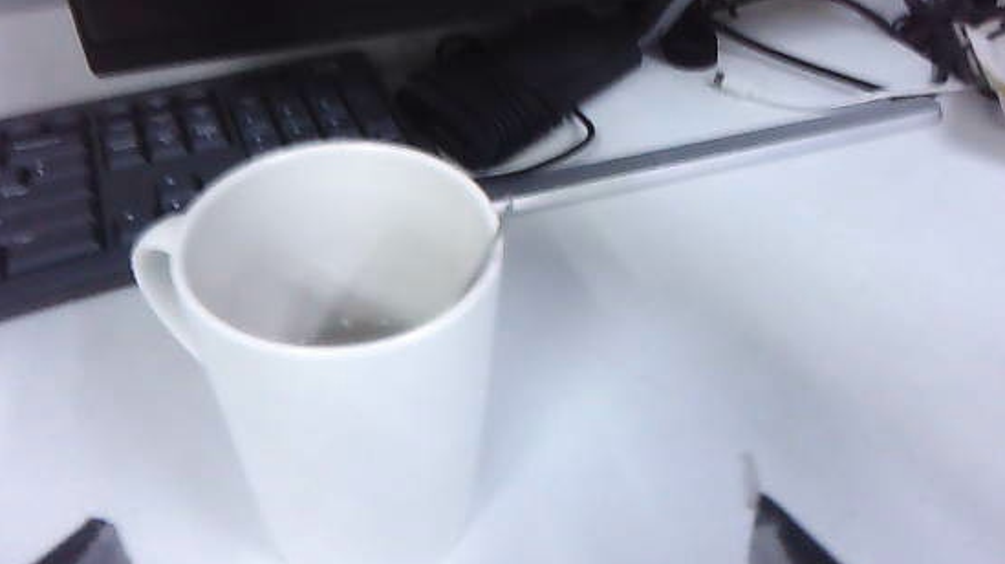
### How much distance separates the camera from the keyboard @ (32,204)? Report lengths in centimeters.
37.3 cm

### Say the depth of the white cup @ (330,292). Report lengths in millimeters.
271 mm

